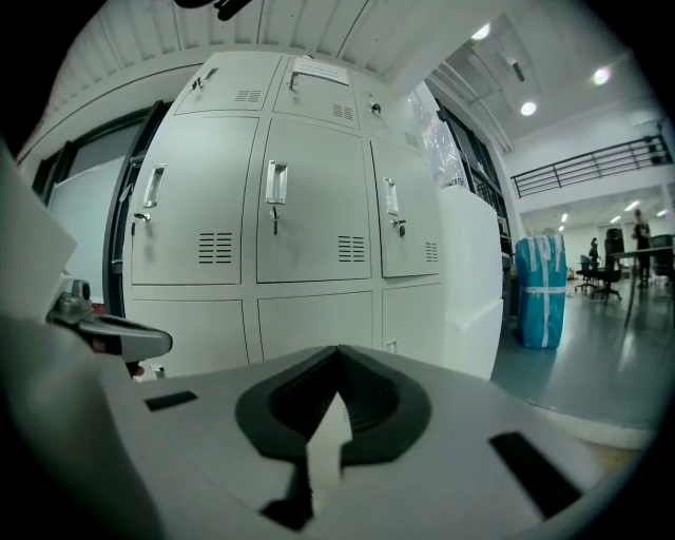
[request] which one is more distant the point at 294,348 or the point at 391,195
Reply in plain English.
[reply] That's the point at 391,195.
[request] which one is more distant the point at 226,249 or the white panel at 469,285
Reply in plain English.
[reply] That's the white panel at 469,285.
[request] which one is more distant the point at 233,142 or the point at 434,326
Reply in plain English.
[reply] That's the point at 434,326.
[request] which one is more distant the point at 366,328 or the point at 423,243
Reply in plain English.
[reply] That's the point at 423,243.
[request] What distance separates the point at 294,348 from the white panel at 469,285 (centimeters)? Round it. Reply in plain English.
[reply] Looks like 60 cm.
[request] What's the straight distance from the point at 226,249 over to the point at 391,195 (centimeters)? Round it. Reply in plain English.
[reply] About 44 cm, straight-line.
